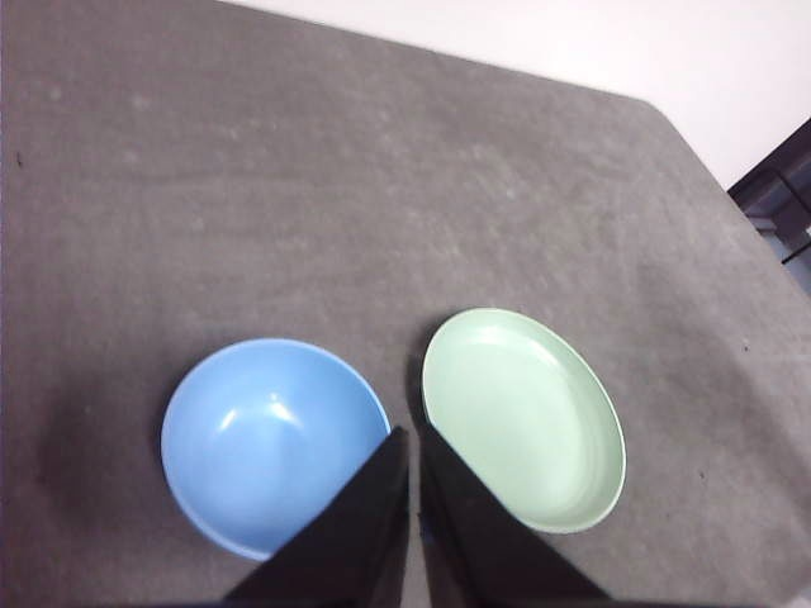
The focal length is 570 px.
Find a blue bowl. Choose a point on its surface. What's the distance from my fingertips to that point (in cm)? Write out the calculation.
Where the fingertips would meet: pixel (419, 442), depth ≈ 12.3 cm
Blue bowl: pixel (271, 423), depth ≈ 39.4 cm
Ahead = object depth - fingertip depth = 39.4 - 12.3 = 27.1 cm
Right of the fingertips ≈ -9.9 cm
Down from the fingertips ≈ 5.2 cm
Total distance = √(ahead² + right² + down²) = √(27.1² + (-9.9)² + 5.2²) = 29.3 cm
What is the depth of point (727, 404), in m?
0.66
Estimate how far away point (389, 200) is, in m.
0.60
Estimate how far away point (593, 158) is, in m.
0.88
